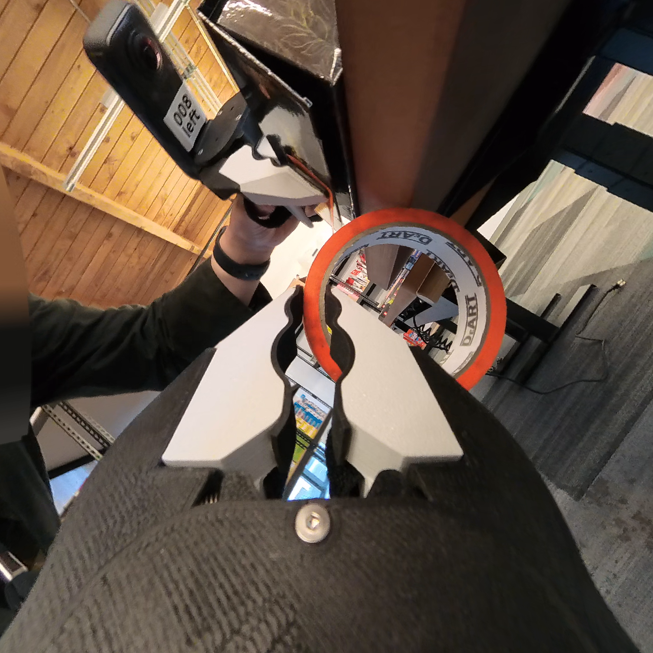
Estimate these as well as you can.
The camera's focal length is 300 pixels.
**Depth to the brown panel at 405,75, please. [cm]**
Its depth is about 7.4 cm.

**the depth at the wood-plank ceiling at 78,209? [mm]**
2538 mm.

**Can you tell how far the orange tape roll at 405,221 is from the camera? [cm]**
14.0 cm from the camera.

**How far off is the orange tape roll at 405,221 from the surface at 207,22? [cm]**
roughly 10.4 cm

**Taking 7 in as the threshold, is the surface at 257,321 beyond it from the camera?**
no

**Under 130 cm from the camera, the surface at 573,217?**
no

